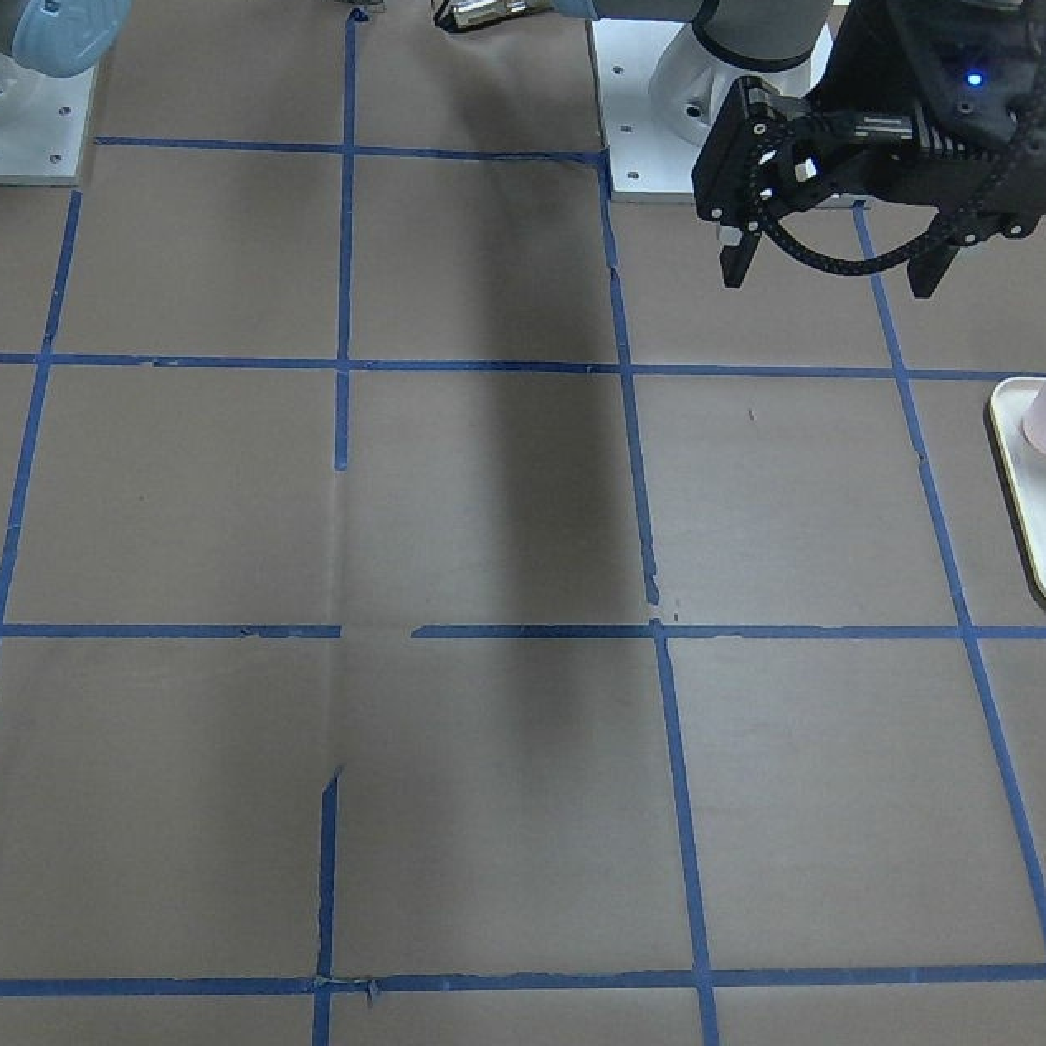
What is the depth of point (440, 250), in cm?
103.7
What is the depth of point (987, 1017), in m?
0.743
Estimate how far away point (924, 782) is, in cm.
81.5
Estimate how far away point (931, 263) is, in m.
0.540
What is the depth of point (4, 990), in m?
0.721
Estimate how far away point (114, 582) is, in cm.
86.4
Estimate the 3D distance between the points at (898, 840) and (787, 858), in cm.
8.1
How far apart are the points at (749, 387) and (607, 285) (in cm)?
15.6
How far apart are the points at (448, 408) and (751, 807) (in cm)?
38.2
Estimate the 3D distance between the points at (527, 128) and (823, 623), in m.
0.539
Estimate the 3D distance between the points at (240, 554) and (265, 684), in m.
0.104
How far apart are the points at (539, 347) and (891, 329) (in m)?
0.316
